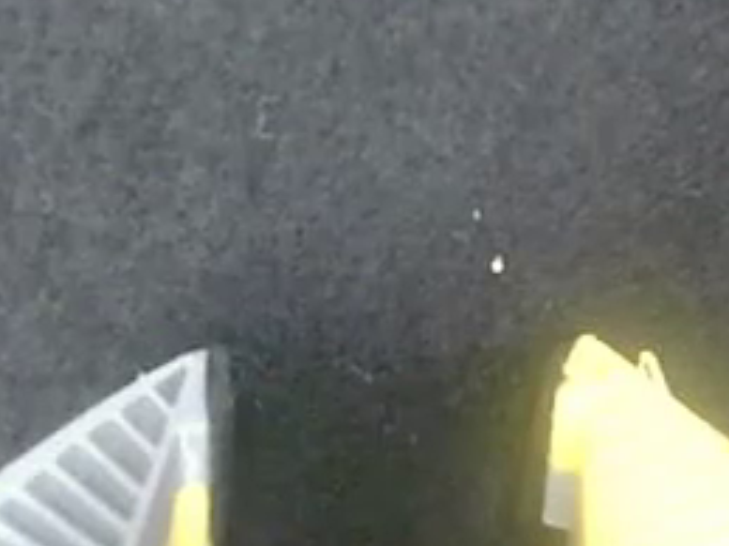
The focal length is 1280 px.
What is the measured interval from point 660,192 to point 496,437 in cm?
3.2

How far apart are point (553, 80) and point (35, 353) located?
0.209 feet

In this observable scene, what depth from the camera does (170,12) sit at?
0.133 meters

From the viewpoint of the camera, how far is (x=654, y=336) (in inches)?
5.54

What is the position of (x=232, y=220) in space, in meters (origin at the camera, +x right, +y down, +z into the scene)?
(-0.014, -0.006, 0.139)

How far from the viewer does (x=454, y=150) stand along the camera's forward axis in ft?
0.446

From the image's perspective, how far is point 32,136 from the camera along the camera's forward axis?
0.446 ft

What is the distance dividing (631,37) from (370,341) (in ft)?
0.141

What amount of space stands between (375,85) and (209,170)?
0.79 inches

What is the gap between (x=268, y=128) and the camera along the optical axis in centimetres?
13.6

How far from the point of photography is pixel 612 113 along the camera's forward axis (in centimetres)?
13.6

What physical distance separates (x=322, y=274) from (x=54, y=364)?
31 mm

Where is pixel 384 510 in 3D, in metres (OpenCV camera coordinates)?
(0.002, 0.026, 0.144)

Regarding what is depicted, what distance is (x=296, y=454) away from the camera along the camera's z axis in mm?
142

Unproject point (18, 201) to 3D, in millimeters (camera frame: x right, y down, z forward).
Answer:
(-37, -8, 138)

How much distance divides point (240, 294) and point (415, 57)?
32mm

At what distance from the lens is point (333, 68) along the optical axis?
13.4cm

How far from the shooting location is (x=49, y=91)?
0.135 meters
